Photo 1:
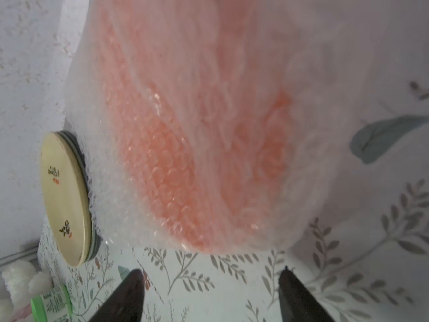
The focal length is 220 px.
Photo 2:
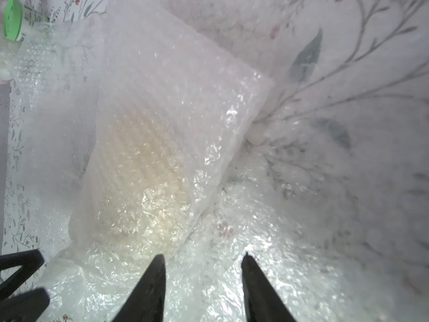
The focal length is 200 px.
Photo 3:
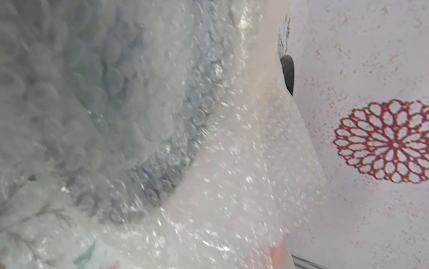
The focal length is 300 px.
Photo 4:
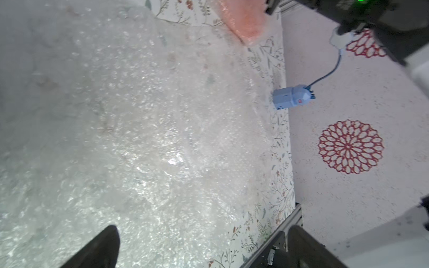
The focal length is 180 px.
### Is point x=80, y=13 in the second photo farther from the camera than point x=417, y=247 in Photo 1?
yes

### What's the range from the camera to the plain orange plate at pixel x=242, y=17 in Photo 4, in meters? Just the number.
0.38

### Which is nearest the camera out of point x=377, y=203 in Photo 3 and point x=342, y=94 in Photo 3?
point x=342, y=94 in Photo 3

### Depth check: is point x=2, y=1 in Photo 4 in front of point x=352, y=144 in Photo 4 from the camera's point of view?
yes

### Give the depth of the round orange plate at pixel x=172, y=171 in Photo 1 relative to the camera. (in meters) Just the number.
0.12

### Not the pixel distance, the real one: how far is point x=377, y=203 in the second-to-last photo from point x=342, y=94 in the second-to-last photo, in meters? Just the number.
0.25

